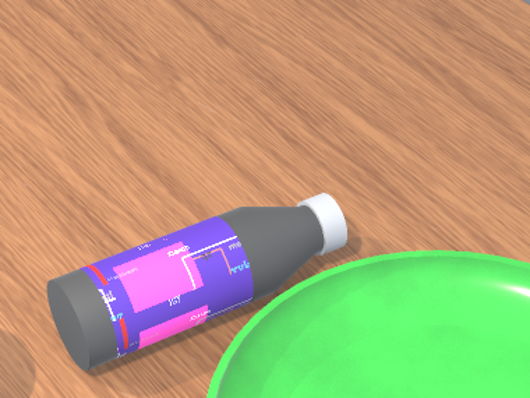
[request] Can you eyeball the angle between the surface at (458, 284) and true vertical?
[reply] approx. 56 deg
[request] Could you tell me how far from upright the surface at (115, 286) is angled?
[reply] approx. 71 deg
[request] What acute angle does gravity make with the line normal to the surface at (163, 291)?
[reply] approx. 46 deg
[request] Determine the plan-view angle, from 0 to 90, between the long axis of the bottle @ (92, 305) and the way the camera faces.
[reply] approx. 58 deg
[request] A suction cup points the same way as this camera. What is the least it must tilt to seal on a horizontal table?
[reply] approx. 48 deg
